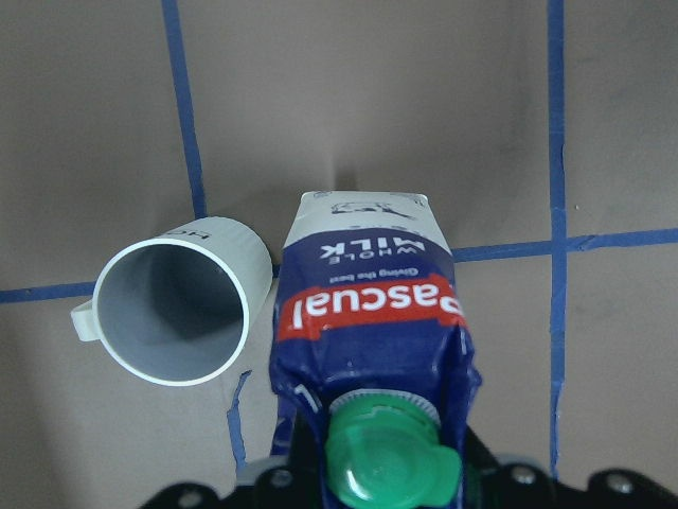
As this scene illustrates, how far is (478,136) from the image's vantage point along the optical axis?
1.066 feet

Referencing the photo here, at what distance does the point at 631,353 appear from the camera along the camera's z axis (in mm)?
356

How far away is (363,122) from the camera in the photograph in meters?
0.326

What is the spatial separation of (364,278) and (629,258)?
0.268m

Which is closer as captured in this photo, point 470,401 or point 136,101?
point 470,401

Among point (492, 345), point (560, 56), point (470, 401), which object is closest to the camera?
point (470, 401)

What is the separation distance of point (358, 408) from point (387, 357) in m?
0.015

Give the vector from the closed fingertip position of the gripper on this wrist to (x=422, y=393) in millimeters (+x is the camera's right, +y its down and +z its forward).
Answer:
(10, -20, -27)

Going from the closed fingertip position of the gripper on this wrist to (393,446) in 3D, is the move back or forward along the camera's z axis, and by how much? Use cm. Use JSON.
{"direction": "back", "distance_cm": 3.6}

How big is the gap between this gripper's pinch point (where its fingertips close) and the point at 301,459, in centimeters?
4.4

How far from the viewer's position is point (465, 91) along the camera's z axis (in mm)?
319

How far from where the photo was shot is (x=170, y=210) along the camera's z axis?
1.130ft

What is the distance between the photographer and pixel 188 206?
0.343 metres

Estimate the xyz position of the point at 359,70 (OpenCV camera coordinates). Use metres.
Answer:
(0.012, -0.119, 0.318)

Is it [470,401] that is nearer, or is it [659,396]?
[470,401]

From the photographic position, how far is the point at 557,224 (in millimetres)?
337

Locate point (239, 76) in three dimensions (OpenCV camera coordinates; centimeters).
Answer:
(-6.6, -11.6, 32.2)

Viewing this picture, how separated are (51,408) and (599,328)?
41.9cm

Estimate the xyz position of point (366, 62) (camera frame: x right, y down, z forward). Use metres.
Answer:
(0.016, -0.124, 0.317)

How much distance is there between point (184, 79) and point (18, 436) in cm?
31.2

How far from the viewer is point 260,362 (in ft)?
1.214

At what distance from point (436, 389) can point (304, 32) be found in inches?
10.17

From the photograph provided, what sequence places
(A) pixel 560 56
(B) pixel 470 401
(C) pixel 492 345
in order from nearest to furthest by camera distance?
1. (B) pixel 470 401
2. (A) pixel 560 56
3. (C) pixel 492 345

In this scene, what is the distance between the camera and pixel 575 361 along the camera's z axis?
1.178 feet

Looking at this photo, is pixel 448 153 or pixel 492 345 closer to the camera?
pixel 448 153

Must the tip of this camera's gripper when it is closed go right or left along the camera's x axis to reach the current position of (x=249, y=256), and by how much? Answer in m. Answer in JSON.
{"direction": "left", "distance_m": 0.067}

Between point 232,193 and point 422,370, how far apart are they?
0.241 metres
